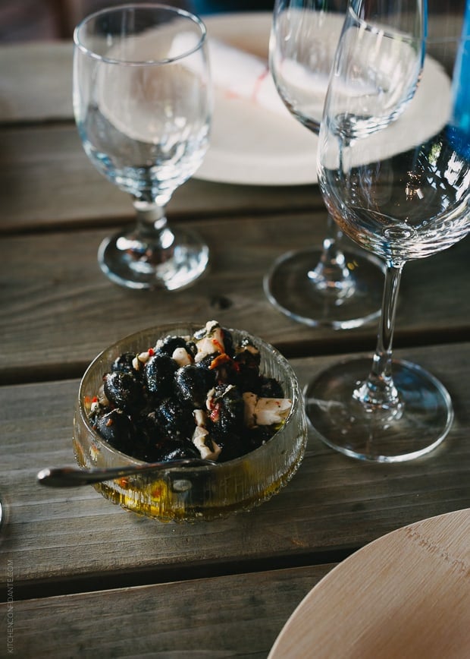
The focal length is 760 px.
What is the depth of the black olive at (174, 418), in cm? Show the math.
Edges: (171, 398), (171, 439)
True size: about 2.4 cm
Size in pixels = 439 - 398 = 41 px
Distance from the camera = focal length * true size / size in pixels = 760 * 2.4 / 41 = 44.5 cm
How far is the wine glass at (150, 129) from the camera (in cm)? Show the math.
Edges: (143, 3), (141, 289)
True size: about 25.8 cm
Size in pixels = sqrt((143 - 141)^2 + (289 - 3)^2) = 286 px
Distance from the camera = focal length * true size / size in pixels = 760 * 25.8 / 286 = 68.6 cm
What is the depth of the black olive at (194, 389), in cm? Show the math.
Edges: (193, 364), (193, 408)
True size: about 2.7 cm
Size in pixels = 408 - 364 = 44 px
Distance from the camera = focal length * true size / size in pixels = 760 * 2.7 / 44 = 46.6 cm
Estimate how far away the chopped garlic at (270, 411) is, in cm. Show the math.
Edges: (244, 409), (291, 409)
True size: about 2.8 cm
Size in pixels = 291 - 244 = 47 px
Distance from the camera = focal length * true size / size in pixels = 760 * 2.8 / 47 = 45.3 cm
